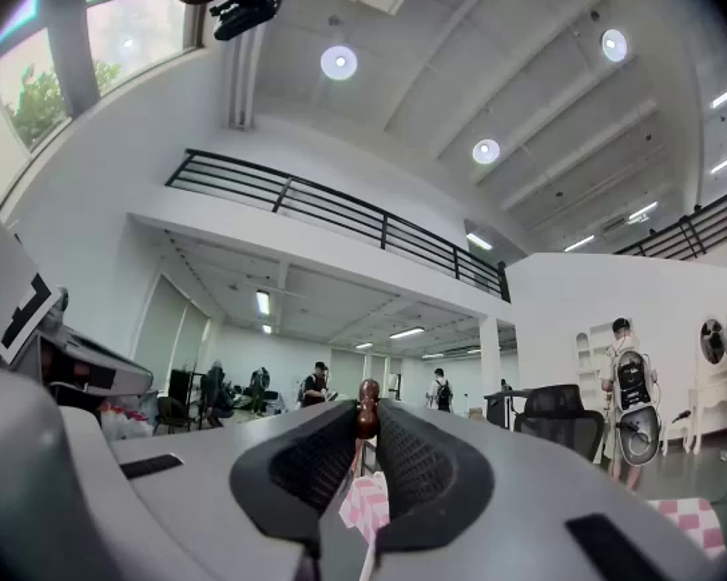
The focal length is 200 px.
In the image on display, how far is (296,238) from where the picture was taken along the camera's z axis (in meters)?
2.27

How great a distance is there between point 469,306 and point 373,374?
544.1cm

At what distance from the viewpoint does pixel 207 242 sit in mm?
2520

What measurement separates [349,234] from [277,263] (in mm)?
1152

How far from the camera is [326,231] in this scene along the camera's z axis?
97.18 inches

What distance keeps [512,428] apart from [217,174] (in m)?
5.32

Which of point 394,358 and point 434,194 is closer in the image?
point 434,194

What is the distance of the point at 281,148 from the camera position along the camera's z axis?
3.07 m

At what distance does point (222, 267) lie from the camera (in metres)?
3.16

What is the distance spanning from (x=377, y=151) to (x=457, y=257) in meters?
2.68

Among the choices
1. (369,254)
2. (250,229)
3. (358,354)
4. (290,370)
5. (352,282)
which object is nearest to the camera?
(250,229)

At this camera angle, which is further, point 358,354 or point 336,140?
point 358,354

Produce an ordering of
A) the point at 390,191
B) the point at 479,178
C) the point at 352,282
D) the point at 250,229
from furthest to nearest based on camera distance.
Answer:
the point at 479,178, the point at 390,191, the point at 352,282, the point at 250,229

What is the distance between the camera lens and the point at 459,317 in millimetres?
4253

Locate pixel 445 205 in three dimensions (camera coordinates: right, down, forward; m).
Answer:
(1.937, -2.051, 4.442)

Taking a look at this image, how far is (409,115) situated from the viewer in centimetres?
373.1

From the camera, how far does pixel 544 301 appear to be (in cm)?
318.2

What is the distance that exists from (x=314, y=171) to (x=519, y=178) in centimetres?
560.1

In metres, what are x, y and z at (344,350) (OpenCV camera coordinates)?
(-0.755, 2.324, 7.612)

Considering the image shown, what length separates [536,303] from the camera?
3332 mm

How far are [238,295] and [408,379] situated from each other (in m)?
6.59

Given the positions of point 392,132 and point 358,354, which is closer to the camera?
point 392,132

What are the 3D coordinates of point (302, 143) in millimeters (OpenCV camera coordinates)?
(-1149, -2776, 3304)
